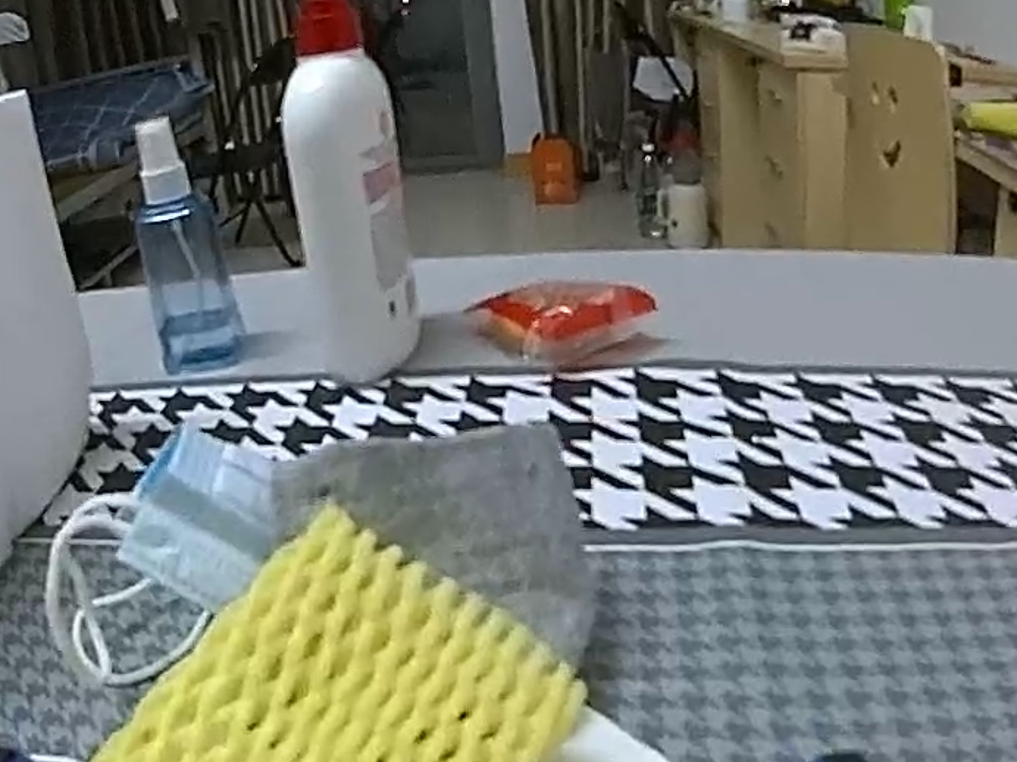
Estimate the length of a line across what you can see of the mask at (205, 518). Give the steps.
True size ≈ 4.0 cm
Opposite edges: (167, 590), (244, 447)
Size in the image = √((244 - 167)² + (590 - 447)²) = 162 px
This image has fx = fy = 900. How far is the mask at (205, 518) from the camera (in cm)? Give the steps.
Depth = focal length · true size / size in the image = 900 · 4.0 / 162 = 22.2 cm
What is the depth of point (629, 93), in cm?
289.3
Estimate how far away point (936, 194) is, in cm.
87.3
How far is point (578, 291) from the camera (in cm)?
39.7
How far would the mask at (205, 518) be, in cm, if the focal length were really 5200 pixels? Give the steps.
Depth = focal length · true size / size in the image = 5200 · 4.0 / 162 = 128.4 cm
